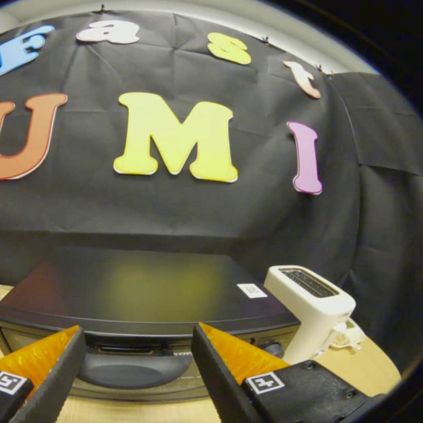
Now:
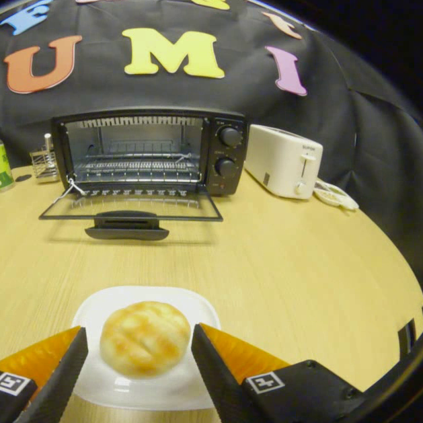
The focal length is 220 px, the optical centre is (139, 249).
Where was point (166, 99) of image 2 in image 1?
[161, 220]
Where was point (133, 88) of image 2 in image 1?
[121, 197]
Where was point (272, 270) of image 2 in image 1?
out of view
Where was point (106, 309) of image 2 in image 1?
out of view
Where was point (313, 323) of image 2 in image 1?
out of view
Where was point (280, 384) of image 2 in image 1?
on the gripper
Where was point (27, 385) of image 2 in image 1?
on the gripper
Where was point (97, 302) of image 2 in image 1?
out of view
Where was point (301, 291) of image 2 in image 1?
out of view
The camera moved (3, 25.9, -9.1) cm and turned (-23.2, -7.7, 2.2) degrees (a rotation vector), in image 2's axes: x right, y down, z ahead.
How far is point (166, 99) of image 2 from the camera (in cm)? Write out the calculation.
Same point in image 1: (161, 220)
Lens distortion: too large to triangulate
Depth ≈ 55.2 cm
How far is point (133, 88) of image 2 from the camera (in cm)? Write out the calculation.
Same point in image 1: (121, 197)
Lens distortion: too large to triangulate
Depth ≈ 52.8 cm
